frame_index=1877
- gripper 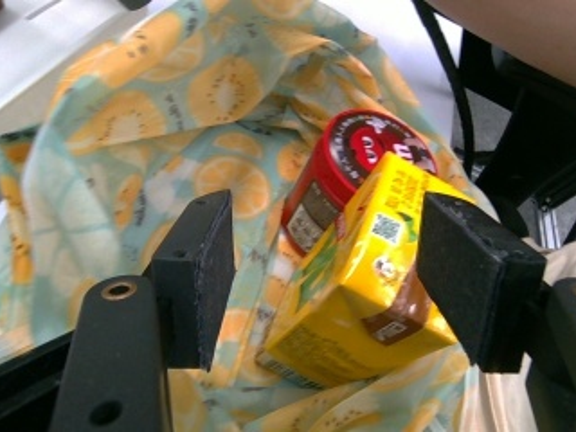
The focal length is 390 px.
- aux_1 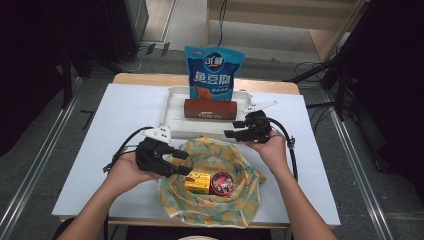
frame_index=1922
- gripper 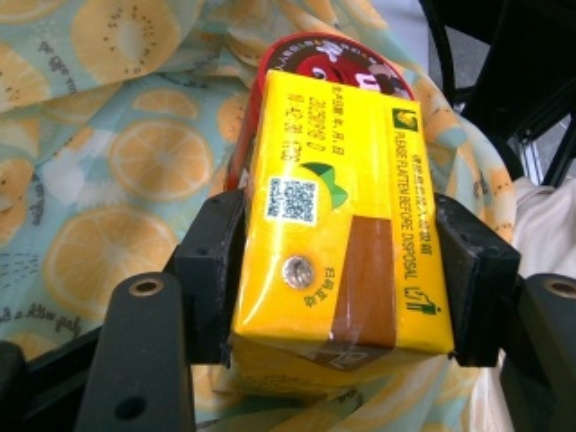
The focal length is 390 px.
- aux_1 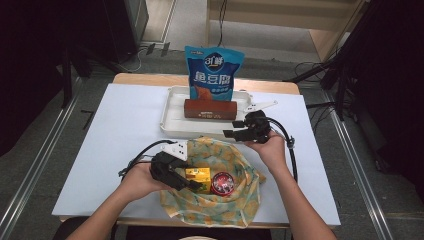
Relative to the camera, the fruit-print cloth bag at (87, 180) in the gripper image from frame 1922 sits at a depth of 18 centimeters.
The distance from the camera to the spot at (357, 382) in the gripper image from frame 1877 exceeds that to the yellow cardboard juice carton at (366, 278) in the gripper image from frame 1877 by 4 centimeters.
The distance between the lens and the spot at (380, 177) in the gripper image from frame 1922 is 9 centimeters.
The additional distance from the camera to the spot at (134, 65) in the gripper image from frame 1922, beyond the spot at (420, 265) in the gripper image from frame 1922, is 10 centimeters.
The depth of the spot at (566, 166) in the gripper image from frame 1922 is 125 centimeters.
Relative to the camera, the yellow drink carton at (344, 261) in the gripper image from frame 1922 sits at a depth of 8 centimeters.
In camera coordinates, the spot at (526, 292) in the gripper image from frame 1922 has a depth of 7 centimeters.
